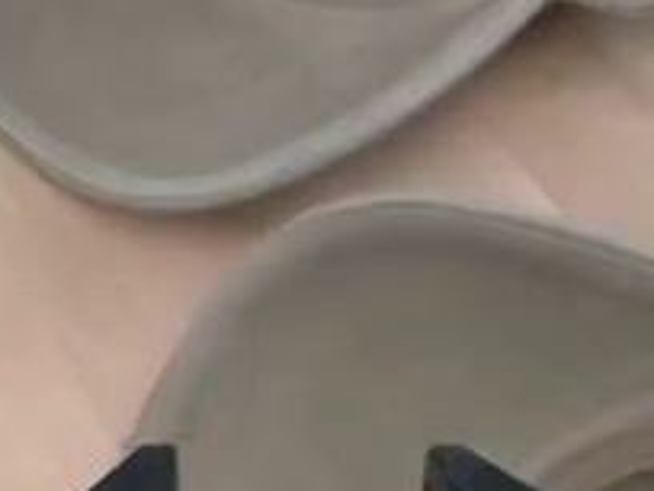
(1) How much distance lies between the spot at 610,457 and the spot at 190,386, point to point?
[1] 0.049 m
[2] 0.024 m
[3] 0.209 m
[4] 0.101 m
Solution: [4]
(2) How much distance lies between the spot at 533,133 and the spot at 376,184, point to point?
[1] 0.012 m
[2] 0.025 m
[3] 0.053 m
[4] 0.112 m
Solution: [3]
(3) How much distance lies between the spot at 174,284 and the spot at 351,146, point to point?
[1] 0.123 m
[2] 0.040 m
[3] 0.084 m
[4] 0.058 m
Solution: [4]
